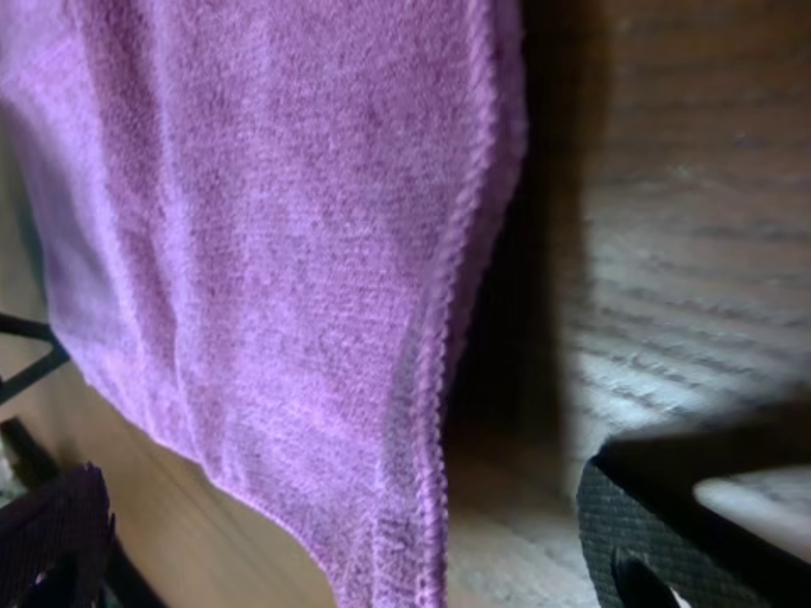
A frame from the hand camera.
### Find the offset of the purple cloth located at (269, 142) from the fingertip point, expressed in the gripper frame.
Left 1.5 cm, up 5.2 cm, forward 6.0 cm.

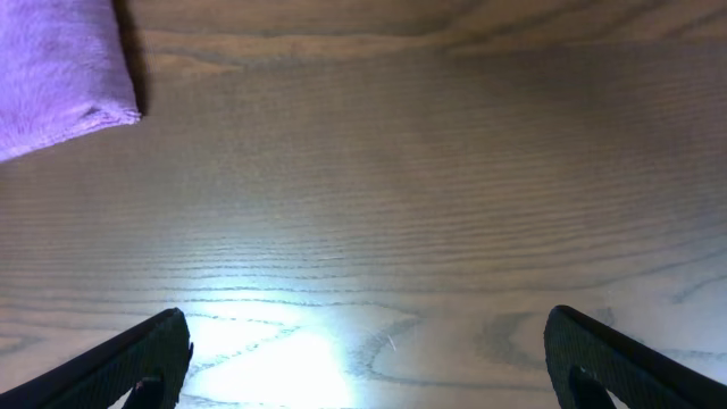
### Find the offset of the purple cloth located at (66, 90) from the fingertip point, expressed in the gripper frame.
Left 19.0 cm, up 4.0 cm, forward 17.0 cm.

